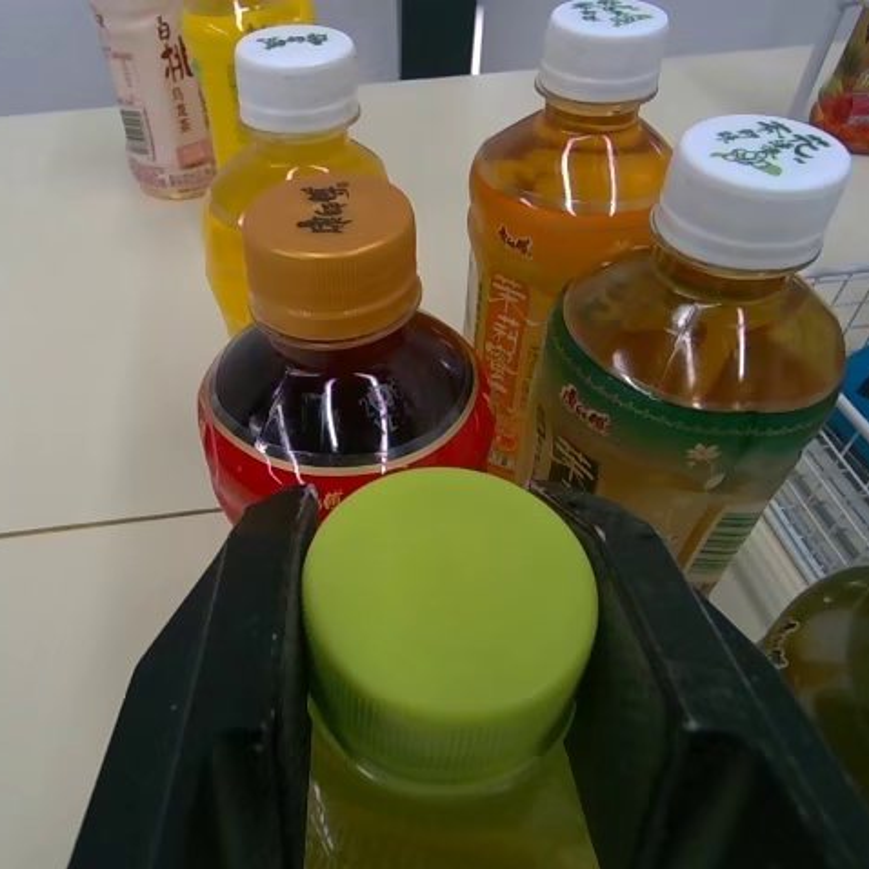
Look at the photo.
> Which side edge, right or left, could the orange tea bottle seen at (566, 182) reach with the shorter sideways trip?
right
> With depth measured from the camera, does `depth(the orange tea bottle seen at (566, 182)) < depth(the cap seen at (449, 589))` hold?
no
